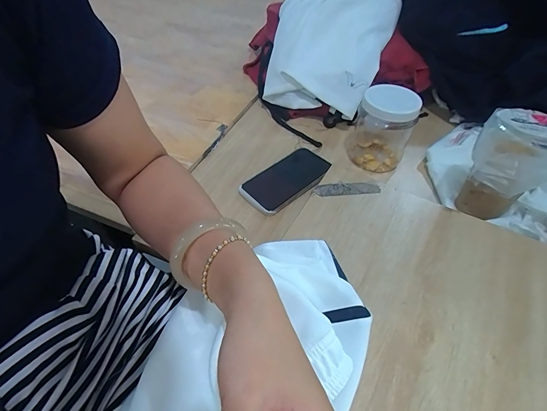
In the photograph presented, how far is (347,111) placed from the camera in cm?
61.1

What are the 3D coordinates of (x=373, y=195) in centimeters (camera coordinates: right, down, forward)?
(14.9, -1.5, 47.2)

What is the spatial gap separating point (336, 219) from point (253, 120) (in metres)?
0.33

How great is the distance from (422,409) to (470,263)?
189 millimetres

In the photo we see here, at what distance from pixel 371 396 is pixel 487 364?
5.01 inches

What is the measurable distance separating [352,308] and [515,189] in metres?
0.27

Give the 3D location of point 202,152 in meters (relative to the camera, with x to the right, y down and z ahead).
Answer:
(-0.131, -0.098, 0.581)

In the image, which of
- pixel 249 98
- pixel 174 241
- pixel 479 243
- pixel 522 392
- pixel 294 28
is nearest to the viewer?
pixel 174 241

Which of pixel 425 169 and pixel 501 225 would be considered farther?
pixel 425 169

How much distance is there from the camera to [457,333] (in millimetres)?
339

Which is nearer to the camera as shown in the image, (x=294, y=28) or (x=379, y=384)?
(x=379, y=384)

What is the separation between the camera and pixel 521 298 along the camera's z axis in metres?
0.36

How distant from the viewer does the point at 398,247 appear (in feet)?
1.34

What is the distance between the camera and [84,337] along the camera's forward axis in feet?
1.06

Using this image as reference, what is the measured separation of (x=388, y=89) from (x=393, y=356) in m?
0.41

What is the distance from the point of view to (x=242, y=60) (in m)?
0.84

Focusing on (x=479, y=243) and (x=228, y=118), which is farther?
(x=228, y=118)

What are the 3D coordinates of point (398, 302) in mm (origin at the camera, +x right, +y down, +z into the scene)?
(142, 109, 357)

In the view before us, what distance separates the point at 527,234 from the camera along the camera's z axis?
440mm

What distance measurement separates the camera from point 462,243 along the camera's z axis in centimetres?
41.6

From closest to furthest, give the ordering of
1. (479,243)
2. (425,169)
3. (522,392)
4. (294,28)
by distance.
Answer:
1. (522,392)
2. (479,243)
3. (425,169)
4. (294,28)

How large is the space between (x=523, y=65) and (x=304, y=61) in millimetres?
402

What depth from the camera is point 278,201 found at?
50.7 centimetres
